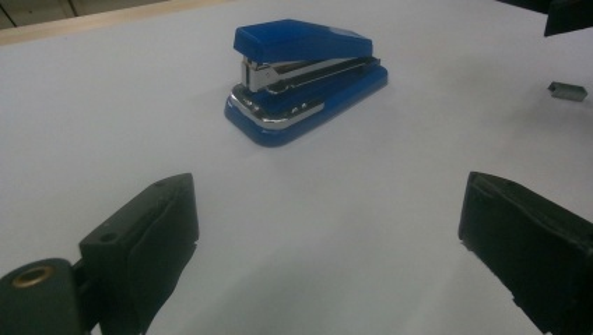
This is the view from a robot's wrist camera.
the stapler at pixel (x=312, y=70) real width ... 7 centimetres
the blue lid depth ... 17 centimetres
